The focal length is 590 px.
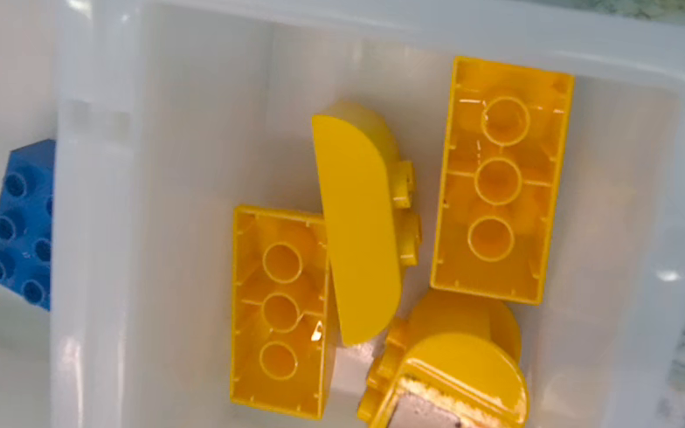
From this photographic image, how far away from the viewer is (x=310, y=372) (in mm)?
195

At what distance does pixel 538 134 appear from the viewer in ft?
0.512

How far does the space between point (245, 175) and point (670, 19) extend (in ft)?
0.432

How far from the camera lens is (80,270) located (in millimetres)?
135

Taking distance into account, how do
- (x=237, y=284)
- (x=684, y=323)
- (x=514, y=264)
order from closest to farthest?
1. (x=684, y=323)
2. (x=514, y=264)
3. (x=237, y=284)

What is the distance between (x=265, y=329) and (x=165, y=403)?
0.039 metres

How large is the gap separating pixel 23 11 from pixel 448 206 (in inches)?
6.36

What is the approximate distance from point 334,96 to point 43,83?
109mm

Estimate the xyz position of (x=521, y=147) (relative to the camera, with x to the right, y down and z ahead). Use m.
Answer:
(0.049, -0.018, 0.158)

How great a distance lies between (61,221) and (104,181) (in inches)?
0.60

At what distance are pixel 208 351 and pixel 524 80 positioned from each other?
120 millimetres

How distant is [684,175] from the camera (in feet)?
0.334

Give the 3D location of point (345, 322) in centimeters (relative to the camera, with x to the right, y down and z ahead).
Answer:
(0.2, 2.8, 17.2)

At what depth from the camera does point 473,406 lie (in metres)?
0.174

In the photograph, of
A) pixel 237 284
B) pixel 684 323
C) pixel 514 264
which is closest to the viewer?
pixel 684 323

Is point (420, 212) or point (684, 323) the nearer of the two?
point (684, 323)

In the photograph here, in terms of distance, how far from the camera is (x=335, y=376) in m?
0.218

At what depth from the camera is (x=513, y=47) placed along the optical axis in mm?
101

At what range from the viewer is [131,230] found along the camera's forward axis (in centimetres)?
12.8

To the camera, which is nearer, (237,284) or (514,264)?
(514,264)

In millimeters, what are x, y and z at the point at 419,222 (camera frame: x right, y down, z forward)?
(26, 2, 193)

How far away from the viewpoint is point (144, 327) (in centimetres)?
14.1
